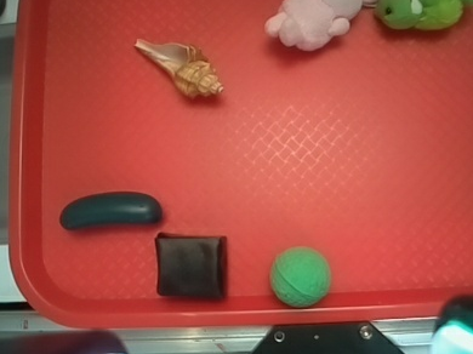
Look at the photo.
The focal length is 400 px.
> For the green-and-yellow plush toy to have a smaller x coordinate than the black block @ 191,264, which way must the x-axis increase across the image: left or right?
left
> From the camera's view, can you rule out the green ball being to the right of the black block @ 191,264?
no
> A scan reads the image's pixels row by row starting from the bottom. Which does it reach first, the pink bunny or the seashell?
the seashell
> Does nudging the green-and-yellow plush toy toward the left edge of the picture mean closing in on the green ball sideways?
yes
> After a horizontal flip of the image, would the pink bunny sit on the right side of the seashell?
no
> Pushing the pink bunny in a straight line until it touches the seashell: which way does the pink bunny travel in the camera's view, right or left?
left
